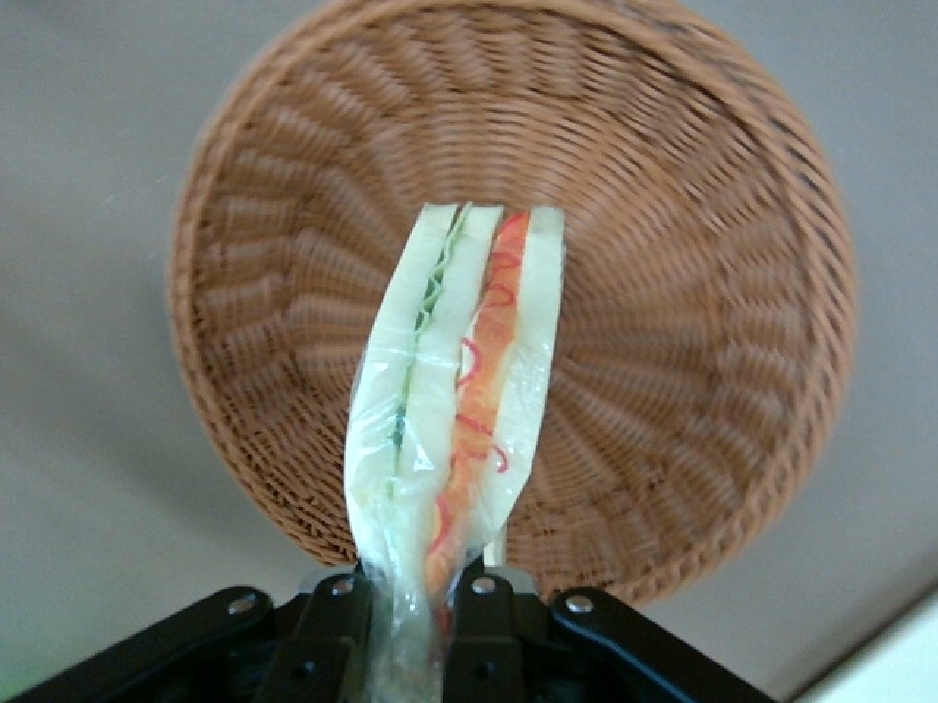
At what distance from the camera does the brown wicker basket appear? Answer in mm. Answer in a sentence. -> The range from the camera to the brown wicker basket is 266mm.
